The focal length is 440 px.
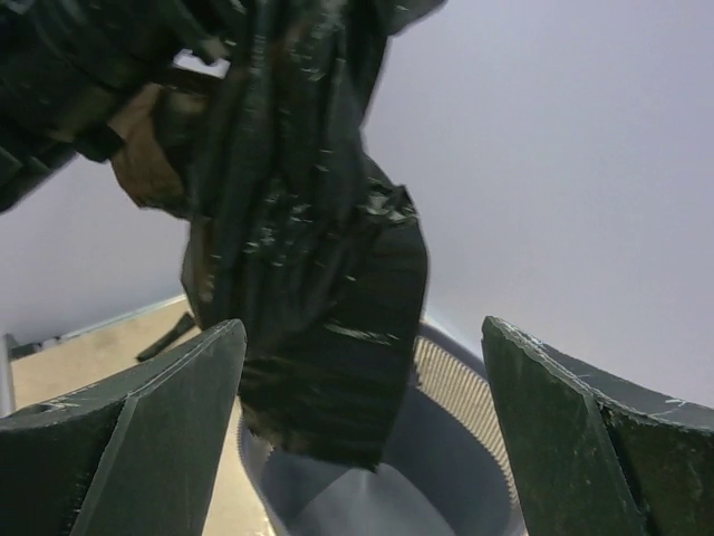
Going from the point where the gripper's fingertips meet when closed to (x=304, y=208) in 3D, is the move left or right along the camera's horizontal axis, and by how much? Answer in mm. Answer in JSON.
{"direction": "left", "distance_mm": 29}

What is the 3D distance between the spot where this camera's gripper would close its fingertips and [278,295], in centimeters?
9.5

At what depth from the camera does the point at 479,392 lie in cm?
47.2

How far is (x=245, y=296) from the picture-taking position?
22.8 centimetres

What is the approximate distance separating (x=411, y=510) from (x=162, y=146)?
58.1cm

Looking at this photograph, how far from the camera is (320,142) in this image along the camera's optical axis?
0.202 m

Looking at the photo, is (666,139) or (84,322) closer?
(666,139)

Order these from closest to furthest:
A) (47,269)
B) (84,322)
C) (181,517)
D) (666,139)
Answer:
(181,517)
(666,139)
(47,269)
(84,322)

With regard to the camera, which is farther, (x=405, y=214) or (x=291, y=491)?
(x=291, y=491)

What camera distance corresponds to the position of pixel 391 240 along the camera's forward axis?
0.243 metres

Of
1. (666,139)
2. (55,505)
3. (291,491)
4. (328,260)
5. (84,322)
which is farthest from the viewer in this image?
(84,322)

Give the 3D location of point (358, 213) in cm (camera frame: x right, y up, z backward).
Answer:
(-0.4, 3.1, -22.7)

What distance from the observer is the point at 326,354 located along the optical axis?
0.888ft

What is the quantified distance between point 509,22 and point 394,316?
1.717 ft

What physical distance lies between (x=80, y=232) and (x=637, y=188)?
2.871 feet

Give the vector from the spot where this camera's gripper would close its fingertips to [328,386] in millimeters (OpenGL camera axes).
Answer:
(-23, -54, -132)

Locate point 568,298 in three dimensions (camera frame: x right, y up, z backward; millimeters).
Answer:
(303, -36, -653)

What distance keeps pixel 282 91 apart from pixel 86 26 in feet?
0.312

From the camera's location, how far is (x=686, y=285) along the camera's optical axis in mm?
510

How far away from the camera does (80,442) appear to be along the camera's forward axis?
6.4 centimetres

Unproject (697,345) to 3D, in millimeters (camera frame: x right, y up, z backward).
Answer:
(397, -85, -519)

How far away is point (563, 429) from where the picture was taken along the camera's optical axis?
3.44 inches

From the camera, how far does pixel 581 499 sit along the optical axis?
0.265ft

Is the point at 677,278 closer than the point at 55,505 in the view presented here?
No

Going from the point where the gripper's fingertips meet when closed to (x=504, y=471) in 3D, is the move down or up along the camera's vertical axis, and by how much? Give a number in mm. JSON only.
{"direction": "down", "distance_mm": 197}

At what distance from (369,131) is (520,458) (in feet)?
2.952

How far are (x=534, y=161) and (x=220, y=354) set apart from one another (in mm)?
609
